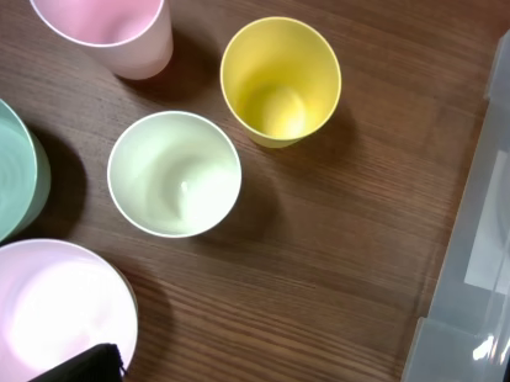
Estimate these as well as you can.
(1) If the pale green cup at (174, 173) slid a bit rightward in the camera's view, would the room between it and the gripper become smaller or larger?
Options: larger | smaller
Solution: smaller
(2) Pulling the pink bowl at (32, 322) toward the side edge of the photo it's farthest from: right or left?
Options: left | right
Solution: right
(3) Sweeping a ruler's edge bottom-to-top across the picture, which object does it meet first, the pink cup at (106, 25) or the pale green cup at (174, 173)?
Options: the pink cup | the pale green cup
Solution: the pale green cup
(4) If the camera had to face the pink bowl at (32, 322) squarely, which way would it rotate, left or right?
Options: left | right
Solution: left
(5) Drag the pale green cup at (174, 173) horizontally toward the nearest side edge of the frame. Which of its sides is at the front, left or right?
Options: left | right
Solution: left
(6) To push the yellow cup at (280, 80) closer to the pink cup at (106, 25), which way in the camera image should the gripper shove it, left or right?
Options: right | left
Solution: left
